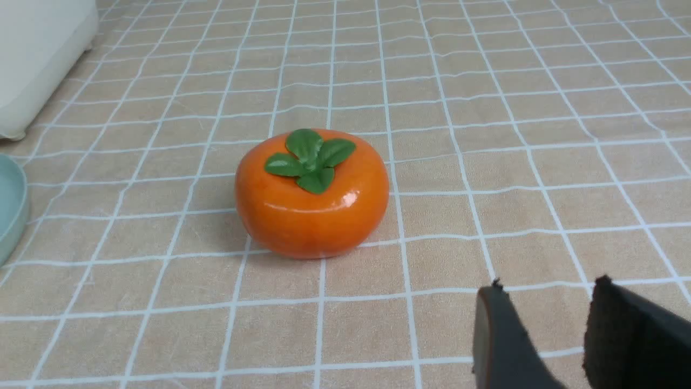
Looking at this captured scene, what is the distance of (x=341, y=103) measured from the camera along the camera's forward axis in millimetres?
422

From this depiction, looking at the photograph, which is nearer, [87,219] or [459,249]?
[459,249]

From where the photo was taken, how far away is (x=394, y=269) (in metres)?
0.282

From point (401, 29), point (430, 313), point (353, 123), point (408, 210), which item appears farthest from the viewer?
point (401, 29)

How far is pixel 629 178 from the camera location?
323 mm

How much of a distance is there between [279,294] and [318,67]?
0.887 feet

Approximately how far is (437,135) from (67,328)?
273 mm

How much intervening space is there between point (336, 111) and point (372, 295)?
19.4cm

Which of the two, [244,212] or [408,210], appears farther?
[408,210]

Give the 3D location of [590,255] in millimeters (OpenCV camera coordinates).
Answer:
(133, 29, 279)

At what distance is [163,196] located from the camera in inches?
13.69

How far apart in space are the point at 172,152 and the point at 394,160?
17.5 centimetres

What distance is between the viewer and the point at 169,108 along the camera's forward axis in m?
0.438

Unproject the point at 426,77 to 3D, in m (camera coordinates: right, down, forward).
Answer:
(0.064, -0.114, 0.444)

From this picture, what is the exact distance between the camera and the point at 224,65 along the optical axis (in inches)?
19.45

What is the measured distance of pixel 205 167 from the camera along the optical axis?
14.54 inches

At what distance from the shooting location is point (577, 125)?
371mm

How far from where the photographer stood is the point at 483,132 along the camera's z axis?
1.227 ft

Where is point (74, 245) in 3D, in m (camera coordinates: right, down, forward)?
(-0.182, 0.027, 0.318)

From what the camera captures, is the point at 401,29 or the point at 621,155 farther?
the point at 401,29

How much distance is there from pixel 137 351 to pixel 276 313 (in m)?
0.073

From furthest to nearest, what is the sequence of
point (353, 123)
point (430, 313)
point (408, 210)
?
point (353, 123) > point (408, 210) > point (430, 313)
